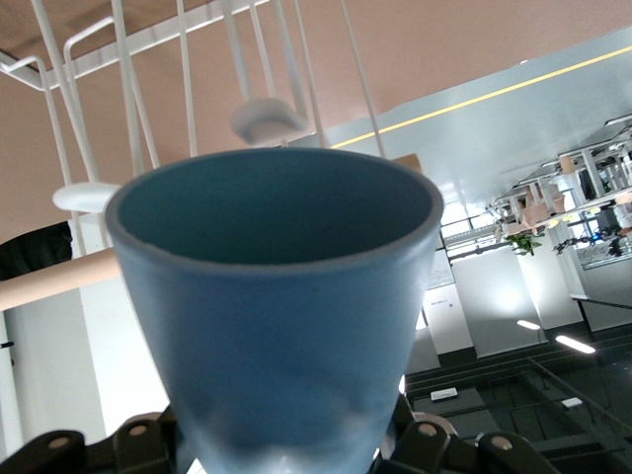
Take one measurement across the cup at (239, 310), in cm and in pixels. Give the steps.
Physical span ≈ 6.1 cm
Endpoints: (135, 310), (419, 310)
Span in the image = 419 - 135 = 284 px
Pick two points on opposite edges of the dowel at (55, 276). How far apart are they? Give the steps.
Physical span ≈ 1.4 cm
Endpoints: (52, 265), (61, 293)
Span in the image = √((61 - 52)² + (293 - 265)²) = 29 px
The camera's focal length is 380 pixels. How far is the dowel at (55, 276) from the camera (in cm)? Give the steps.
Distance = focal length · physical span / span in the image = 380 · 1.4 / 29 = 18.3 cm
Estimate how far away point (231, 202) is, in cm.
11.8
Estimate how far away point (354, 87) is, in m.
0.417
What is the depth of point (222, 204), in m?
0.116
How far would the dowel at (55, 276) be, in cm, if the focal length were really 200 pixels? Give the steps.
Distance = focal length · physical span / span in the image = 200 · 1.4 / 29 = 9.7 cm
